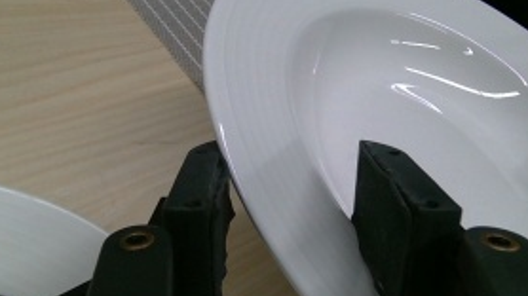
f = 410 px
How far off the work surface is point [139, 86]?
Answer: 0.0 cm
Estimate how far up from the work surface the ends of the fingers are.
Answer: 9.4 cm
